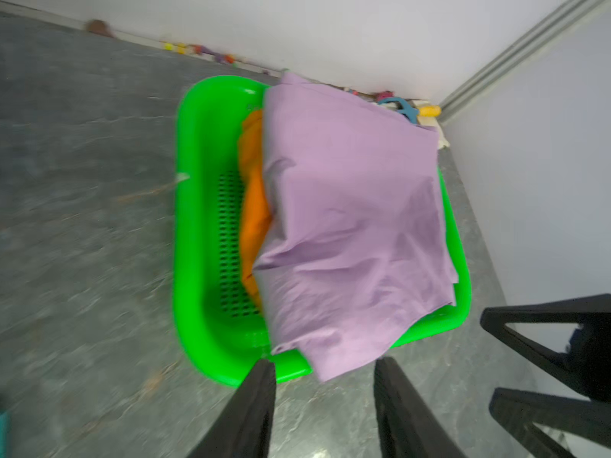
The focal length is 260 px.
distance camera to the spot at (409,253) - 32 cm
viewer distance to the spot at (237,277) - 30 cm
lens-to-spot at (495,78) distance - 56 cm
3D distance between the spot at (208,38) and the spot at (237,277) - 33 cm
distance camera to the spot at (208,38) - 38 cm
